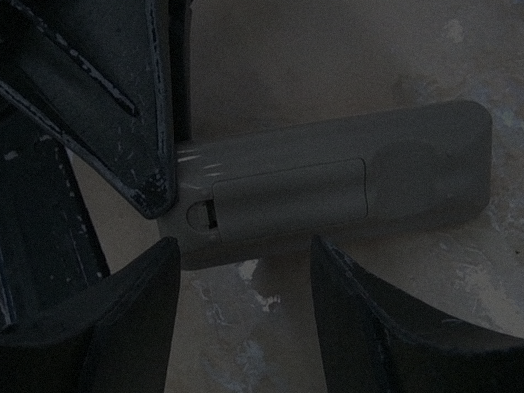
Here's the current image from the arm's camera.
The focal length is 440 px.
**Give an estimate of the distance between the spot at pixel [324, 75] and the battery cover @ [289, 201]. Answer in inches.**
4.1 inches

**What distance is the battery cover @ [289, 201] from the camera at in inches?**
6.2 inches

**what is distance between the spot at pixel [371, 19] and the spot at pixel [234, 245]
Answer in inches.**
6.0 inches

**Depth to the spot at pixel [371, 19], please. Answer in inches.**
9.3 inches

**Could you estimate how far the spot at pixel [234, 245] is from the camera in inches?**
6.2 inches

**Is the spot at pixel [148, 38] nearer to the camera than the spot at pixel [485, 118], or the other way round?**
the spot at pixel [148, 38]

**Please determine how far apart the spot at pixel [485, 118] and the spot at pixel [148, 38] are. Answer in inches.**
4.9 inches

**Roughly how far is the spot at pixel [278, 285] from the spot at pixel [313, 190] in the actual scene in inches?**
2.6 inches

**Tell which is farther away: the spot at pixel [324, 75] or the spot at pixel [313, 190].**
the spot at pixel [324, 75]

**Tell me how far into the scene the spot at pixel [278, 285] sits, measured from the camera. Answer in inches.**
8.1 inches

